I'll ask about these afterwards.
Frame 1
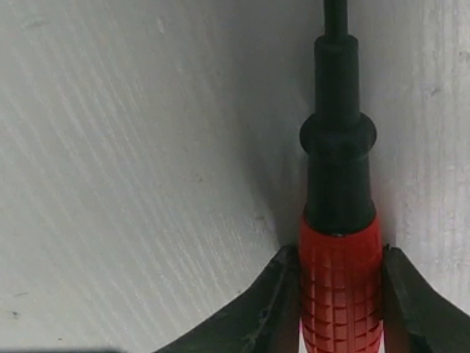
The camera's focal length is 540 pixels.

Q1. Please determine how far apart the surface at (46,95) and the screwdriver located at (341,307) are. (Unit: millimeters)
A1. 83 millimeters.

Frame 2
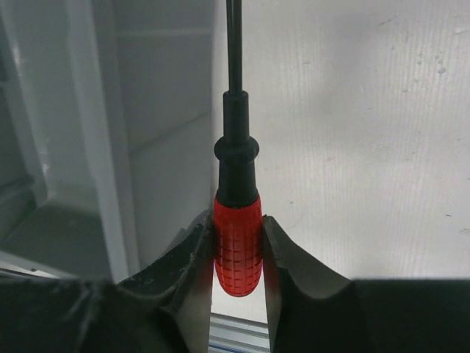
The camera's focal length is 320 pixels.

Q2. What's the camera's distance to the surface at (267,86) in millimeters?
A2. 287 millimeters.

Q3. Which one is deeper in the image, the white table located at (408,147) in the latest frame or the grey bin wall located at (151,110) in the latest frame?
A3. The white table.

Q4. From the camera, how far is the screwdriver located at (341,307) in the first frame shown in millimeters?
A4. 132 millimeters.

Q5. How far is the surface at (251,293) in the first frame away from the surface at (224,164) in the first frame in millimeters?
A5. 36 millimeters.

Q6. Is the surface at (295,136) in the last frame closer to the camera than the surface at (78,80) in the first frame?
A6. No.

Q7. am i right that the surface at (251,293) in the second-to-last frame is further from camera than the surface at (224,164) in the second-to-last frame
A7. No.

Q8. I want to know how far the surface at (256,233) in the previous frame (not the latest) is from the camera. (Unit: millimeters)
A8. 147 millimeters.

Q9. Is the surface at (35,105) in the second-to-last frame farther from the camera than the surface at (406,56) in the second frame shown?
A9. No.

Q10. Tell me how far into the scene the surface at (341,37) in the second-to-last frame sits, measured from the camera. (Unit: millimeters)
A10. 104 millimeters.

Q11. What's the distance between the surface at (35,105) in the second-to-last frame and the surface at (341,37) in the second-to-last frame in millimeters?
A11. 69 millimeters.

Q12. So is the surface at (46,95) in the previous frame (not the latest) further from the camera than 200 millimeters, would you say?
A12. No.

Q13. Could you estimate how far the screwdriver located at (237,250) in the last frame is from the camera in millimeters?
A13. 134 millimeters.

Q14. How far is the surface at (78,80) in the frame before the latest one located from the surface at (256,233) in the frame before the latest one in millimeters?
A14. 57 millimeters.

